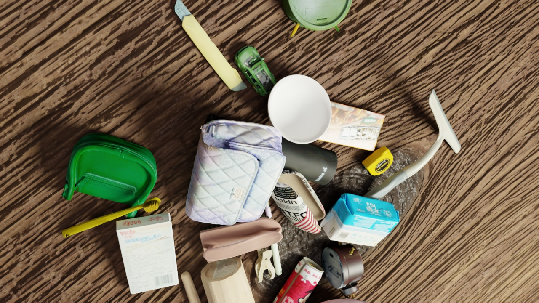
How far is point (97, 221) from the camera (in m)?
0.604
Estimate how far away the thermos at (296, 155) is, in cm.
69.3
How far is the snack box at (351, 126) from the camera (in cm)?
73.9
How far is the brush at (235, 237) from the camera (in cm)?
69.6
